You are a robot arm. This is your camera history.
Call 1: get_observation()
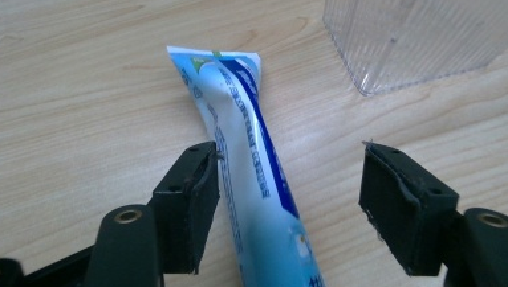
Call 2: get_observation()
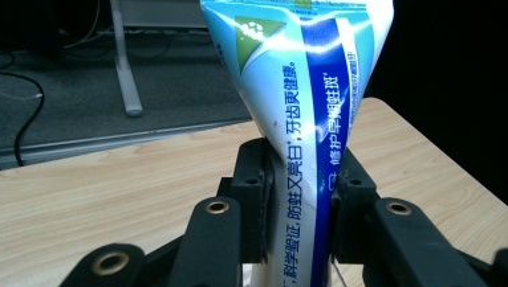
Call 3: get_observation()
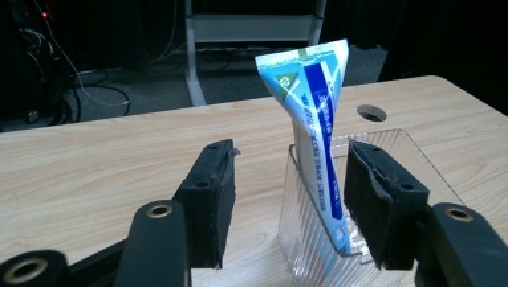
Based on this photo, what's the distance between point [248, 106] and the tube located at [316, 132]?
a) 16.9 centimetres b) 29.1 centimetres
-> b
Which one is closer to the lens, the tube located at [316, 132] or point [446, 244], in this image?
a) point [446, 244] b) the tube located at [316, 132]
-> a
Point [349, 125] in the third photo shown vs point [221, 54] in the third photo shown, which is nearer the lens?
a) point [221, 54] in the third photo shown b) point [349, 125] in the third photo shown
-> b
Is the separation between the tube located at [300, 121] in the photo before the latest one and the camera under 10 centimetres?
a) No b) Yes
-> b
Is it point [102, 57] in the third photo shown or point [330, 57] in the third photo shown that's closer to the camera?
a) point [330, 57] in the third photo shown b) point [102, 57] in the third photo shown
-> a
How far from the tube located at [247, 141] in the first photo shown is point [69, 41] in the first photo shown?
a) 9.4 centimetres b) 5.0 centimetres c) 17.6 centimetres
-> c
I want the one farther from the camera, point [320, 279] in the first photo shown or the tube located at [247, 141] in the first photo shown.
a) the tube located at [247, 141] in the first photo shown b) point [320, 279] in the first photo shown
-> a
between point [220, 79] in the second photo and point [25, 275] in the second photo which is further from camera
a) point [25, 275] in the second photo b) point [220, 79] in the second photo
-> b
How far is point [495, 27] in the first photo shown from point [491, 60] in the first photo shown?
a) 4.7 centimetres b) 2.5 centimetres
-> a
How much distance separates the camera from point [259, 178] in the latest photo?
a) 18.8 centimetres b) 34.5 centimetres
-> b
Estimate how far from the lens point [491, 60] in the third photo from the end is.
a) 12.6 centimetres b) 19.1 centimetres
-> b
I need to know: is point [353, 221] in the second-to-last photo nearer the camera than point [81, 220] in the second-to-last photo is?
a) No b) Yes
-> b
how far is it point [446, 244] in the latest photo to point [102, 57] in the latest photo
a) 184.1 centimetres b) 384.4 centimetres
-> a
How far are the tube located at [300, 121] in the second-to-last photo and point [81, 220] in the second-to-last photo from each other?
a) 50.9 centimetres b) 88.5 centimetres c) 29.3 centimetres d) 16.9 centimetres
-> c
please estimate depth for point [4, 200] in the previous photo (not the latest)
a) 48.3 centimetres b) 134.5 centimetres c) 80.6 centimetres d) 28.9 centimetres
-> d
